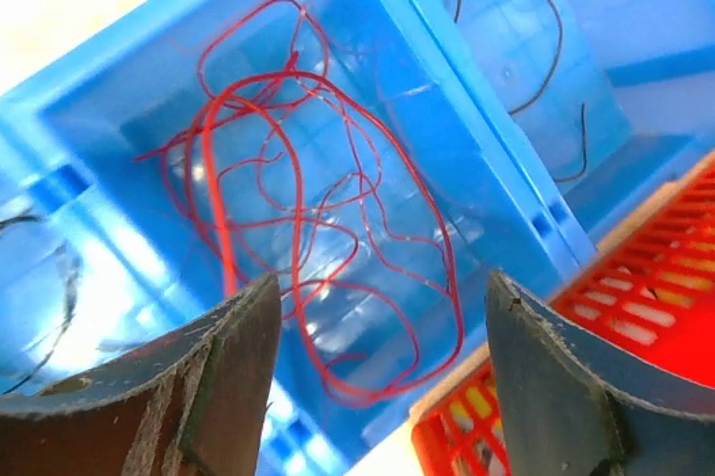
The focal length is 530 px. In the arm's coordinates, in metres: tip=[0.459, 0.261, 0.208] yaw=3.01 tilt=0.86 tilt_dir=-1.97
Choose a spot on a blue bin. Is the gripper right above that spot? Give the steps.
Blue bin: pixel (124, 91)
Spot straight below the gripper: (298, 226)
Offset right in the image ≈ -0.084 m
Offset up in the image ≈ 0.066 m
Image right, in the arm's axes = (cos(yaw), sin(yaw)) = (cos(3.01), sin(3.01)) = (-0.991, 0.131)
Image up, in the arm's axes = (-sin(yaw), cos(yaw)) = (-0.131, -0.991)
Move = offset right * image right + offset up * image up = -0.084 * (-0.991, 0.131) + 0.066 * (-0.131, -0.991) = (0.075, -0.076) m
Goal = tip + move = (0.459, 0.261) + (0.075, -0.076) = (0.534, 0.185) m
Length of the move = sqrt(0.075^2 + (-0.076)^2) = 0.107 m
Lined up (within 0.02 m)? 0.107 >= 0.02, so no
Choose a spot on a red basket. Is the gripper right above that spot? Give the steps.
Red basket: pixel (459, 435)
Spot straight below the gripper: (298, 226)
Offset right in the image ≈ 0.087 m
Offset up in the image ≈ -0.121 m
Image right, in the arm's axes = (cos(yaw), sin(yaw)) = (cos(3.01), sin(3.01)) = (-0.991, 0.131)
Image up, in the arm's axes = (-sin(yaw), cos(yaw)) = (-0.131, -0.991)
Move = offset right * image right + offset up * image up = 0.087 * (-0.991, 0.131) + (-0.121) * (-0.131, -0.991) = (-0.070, 0.131) m
Goal = tip + move = (0.459, 0.261) + (-0.070, 0.131) = (0.389, 0.392) m
Length of the move = sqrt((-0.070)^2 + 0.131^2) = 0.149 m
Lined up (within 0.02 m)? 0.149 >= 0.02, so no
